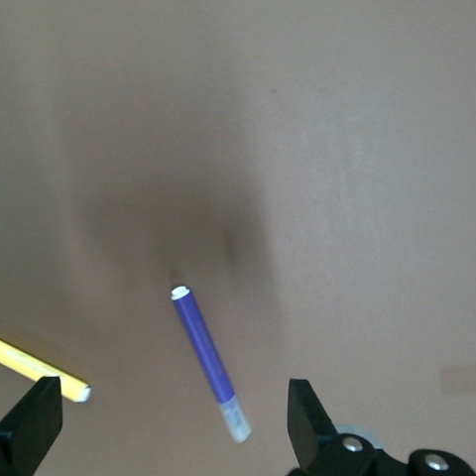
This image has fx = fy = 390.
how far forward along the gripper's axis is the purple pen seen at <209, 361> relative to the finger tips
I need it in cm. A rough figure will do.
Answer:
13 centimetres
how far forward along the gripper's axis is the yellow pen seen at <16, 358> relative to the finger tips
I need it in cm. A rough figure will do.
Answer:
15 centimetres
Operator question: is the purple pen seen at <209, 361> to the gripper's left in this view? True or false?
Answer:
false
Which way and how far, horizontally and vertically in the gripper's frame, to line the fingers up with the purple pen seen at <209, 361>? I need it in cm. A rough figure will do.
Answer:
right by 2 centimetres and down by 4 centimetres
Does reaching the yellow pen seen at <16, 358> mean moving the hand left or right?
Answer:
left
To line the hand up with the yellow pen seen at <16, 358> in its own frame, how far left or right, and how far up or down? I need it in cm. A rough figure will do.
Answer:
left by 15 centimetres and down by 5 centimetres
